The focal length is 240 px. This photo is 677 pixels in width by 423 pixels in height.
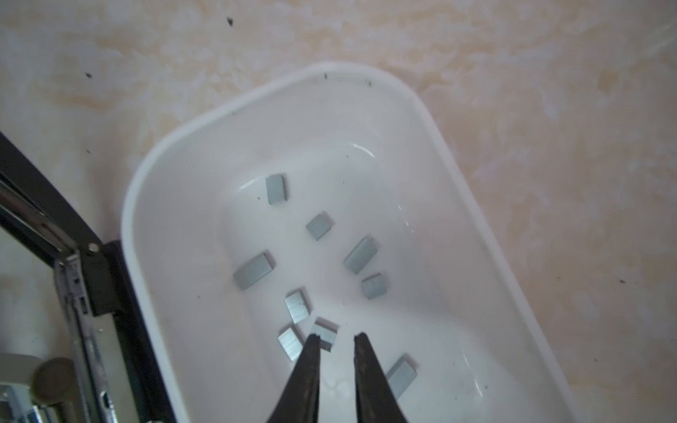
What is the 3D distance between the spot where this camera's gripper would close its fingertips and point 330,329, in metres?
0.078

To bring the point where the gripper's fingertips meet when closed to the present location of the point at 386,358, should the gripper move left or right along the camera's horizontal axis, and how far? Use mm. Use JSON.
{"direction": "right", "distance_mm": 36}

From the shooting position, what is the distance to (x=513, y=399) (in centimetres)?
13.8

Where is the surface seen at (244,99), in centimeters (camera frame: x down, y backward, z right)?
(-5.5, -12.3, -4.7)

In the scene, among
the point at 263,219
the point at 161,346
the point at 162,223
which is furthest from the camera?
the point at 263,219

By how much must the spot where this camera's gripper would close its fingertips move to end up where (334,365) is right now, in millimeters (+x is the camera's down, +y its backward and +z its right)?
(50, -72, 0)

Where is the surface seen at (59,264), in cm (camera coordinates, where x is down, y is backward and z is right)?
(3.2, -15.3, -17.9)

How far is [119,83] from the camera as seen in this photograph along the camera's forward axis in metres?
0.195

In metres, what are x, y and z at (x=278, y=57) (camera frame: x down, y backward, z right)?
(-0.120, -0.197, -0.048)

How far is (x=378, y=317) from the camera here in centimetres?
16.9

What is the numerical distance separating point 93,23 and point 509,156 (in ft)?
1.183

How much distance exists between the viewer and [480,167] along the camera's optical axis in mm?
185

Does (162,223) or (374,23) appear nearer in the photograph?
(162,223)

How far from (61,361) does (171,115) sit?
7.19 inches

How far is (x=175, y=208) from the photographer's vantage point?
138 millimetres

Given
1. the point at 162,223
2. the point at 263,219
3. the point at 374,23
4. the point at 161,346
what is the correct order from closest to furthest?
the point at 161,346
the point at 162,223
the point at 263,219
the point at 374,23

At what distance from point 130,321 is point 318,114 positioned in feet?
0.600

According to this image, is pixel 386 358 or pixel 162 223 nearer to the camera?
pixel 162 223

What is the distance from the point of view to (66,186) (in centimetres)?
18.6

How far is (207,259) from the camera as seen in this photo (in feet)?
0.518

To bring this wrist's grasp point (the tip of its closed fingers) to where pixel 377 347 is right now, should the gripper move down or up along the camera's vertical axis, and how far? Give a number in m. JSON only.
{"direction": "down", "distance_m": 0.039}

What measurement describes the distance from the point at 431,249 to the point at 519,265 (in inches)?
2.86

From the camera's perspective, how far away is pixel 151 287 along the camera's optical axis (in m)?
0.114

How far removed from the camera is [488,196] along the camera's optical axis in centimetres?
18.2

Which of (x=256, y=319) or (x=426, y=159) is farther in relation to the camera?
(x=256, y=319)

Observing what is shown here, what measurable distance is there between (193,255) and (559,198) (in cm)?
26.4

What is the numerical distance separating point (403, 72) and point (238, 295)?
207mm
